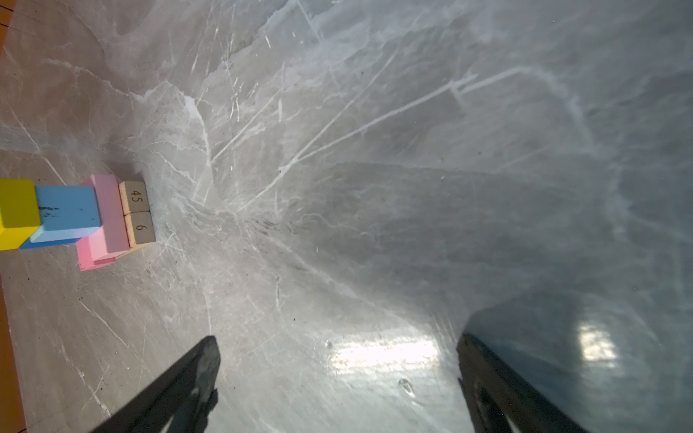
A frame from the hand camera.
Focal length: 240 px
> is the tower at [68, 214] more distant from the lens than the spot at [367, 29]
yes
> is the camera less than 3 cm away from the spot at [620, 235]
no
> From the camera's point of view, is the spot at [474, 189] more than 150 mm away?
no
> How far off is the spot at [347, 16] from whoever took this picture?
11.3 cm
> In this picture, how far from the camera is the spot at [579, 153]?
7.8 cm
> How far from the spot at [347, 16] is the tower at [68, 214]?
21.8 cm
